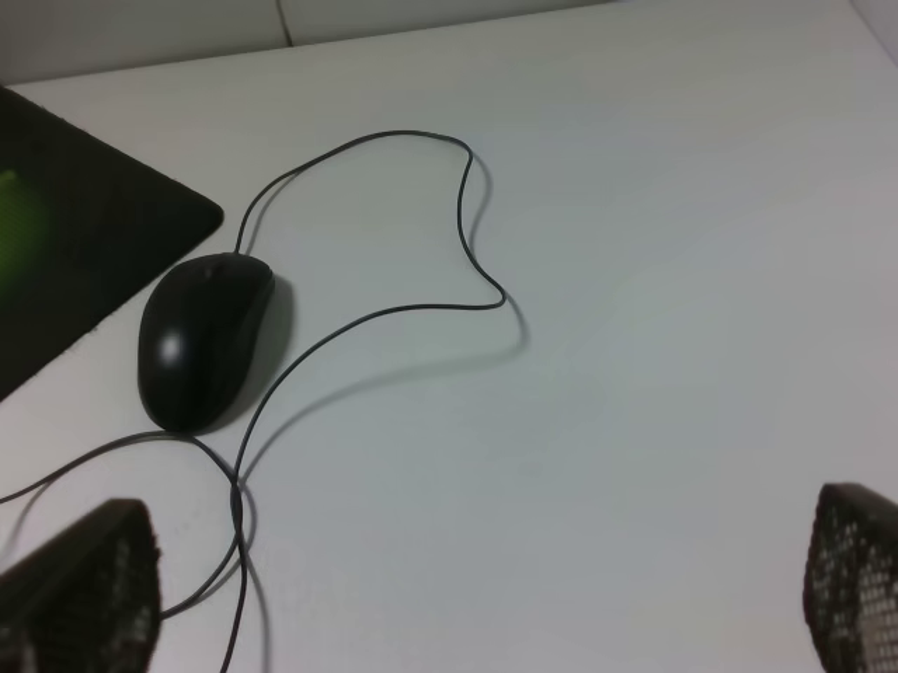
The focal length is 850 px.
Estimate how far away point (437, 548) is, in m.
0.394
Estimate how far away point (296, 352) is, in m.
0.476
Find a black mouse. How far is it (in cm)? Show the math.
Pixel: (204, 311)
Opposite edges: (142, 322), (252, 356)
Apparent size = √((252 - 142)² + (356 - 322)²) = 115 px
True size ≈ 5.8 cm
Distance from the camera = focal length · true size / apparent size = 850 · 5.8 / 115 = 42.9 cm
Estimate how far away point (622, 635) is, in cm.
36.4
